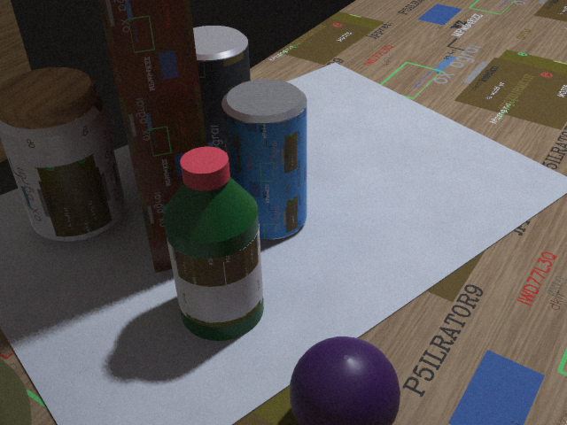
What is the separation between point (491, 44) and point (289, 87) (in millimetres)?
451

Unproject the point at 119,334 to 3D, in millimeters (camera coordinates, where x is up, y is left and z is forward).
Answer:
(-89, 121, 462)

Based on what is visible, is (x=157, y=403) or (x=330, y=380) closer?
(x=330, y=380)

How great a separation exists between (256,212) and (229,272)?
4.3 cm

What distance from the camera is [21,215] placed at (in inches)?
22.56

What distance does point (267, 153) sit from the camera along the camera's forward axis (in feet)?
1.570

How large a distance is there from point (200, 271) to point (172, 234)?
31 millimetres

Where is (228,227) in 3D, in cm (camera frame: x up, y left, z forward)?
(-1.0, 3.5, 39.8)

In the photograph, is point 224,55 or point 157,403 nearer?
point 157,403

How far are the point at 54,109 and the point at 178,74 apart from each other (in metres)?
0.114

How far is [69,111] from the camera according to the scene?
47.2 centimetres

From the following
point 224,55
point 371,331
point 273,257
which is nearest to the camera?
point 371,331

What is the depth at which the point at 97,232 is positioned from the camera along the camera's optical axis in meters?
0.540

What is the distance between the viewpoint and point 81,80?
19.67 inches

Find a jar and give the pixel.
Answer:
(61, 153)

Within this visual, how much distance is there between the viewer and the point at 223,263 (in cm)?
40.8

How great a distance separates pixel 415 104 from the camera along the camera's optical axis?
713 mm

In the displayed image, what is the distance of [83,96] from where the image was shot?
1.575ft

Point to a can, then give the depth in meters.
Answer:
[269,151], 0.478 meters
